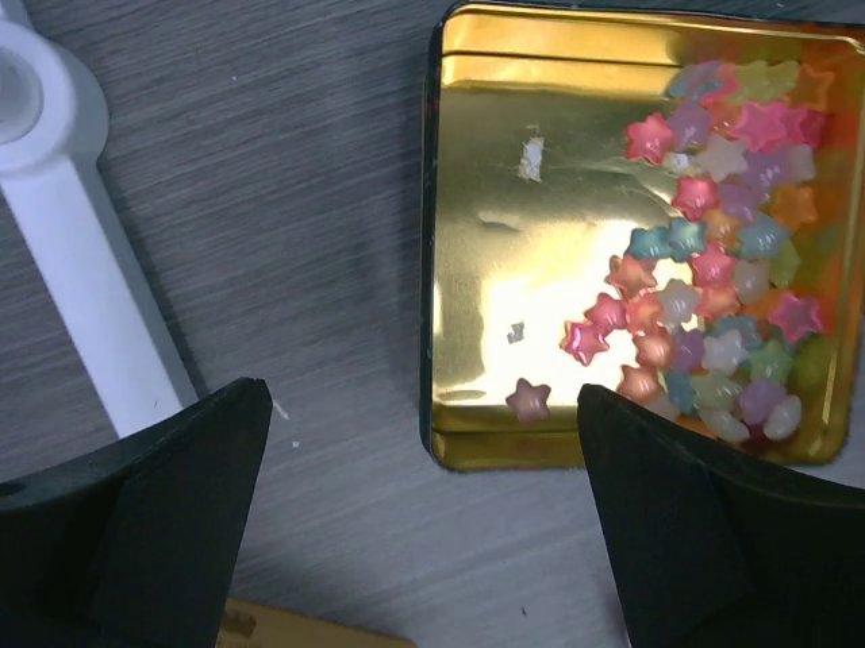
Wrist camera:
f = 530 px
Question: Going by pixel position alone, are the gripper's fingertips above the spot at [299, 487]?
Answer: Yes.

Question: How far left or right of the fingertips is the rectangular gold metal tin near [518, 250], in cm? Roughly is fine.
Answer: From here, 4 cm to the right.

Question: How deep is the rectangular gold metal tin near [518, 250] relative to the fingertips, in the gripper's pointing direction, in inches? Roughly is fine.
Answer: 4 in forward.

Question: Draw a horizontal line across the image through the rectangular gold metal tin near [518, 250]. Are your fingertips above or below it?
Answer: In the image, the fingertips are below the rectangular gold metal tin near [518, 250].

